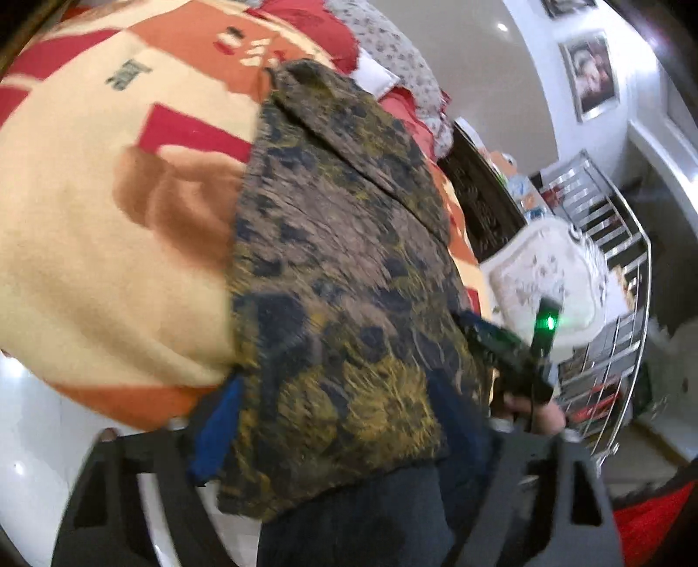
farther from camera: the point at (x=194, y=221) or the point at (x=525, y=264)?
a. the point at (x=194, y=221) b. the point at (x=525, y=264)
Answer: b
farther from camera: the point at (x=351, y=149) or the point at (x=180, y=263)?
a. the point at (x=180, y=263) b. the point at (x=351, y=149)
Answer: b
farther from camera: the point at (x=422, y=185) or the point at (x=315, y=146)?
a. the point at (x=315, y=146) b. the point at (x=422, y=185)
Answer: b
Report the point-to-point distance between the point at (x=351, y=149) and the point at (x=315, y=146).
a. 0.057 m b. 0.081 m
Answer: b
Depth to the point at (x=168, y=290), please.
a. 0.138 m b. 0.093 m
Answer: b
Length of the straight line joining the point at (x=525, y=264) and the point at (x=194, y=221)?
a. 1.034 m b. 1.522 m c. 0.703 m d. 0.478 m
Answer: a
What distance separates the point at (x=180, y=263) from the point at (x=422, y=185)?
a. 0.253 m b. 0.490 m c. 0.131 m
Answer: b
